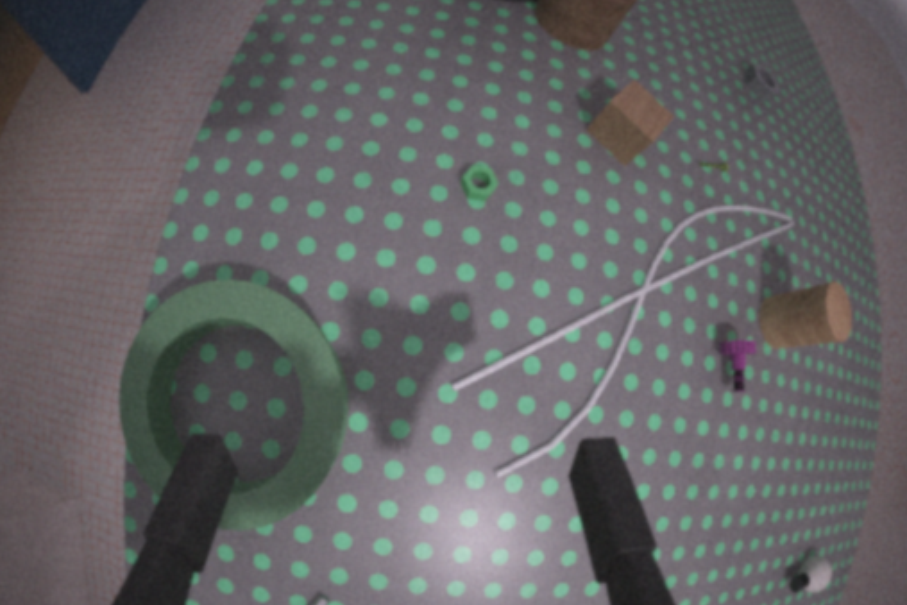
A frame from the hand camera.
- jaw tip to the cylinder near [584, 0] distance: 10.9in
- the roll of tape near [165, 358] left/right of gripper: left
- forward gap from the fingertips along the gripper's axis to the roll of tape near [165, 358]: 2.4in
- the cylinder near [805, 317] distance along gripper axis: 3.6in
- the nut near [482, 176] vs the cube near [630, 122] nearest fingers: the nut
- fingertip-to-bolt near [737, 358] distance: 8.5in
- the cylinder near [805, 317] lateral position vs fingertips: 9.3in to the right
